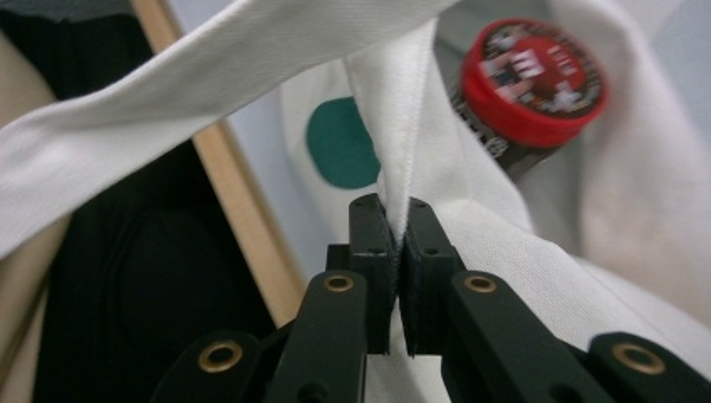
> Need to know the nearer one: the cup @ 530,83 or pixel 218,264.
cup @ 530,83
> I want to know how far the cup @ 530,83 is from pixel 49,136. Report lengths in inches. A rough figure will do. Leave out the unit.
7
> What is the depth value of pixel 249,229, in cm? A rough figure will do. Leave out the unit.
20
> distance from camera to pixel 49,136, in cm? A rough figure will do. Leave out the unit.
9
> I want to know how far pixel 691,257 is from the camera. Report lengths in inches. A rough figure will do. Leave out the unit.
6
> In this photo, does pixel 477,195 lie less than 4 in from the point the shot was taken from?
no
